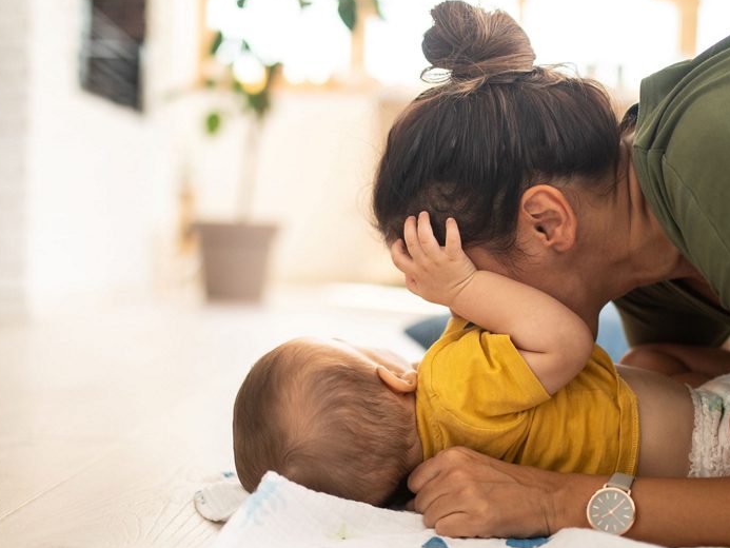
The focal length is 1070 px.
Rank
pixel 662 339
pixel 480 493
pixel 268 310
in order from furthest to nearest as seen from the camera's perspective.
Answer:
pixel 268 310 → pixel 662 339 → pixel 480 493

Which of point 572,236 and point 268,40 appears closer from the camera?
point 572,236

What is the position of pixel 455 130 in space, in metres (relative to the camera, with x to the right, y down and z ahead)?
(0.09, -0.15, 1.11)

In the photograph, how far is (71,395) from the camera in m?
2.04

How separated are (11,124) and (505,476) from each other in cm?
315

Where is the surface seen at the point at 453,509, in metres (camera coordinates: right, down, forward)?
(0.09, 0.23, 1.05)

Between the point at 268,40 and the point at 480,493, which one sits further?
the point at 268,40

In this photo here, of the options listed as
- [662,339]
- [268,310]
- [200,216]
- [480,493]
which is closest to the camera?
[480,493]

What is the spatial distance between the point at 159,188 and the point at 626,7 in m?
3.47

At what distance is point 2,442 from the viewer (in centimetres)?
153

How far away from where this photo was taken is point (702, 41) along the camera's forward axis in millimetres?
7272

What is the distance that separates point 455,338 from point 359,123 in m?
4.37

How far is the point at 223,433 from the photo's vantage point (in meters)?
1.67

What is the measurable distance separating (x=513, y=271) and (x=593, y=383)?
17 centimetres

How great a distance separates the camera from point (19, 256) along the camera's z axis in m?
3.79

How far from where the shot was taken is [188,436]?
5.35ft

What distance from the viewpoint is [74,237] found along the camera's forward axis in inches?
173

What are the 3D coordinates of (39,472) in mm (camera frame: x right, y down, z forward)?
(-412, 251, 1333)

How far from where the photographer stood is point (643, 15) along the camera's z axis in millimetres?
7310

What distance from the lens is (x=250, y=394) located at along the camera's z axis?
3.89 feet

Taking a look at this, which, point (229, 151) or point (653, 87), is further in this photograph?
point (229, 151)

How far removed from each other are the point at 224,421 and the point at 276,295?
3985 mm

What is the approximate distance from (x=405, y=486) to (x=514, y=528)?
198 mm
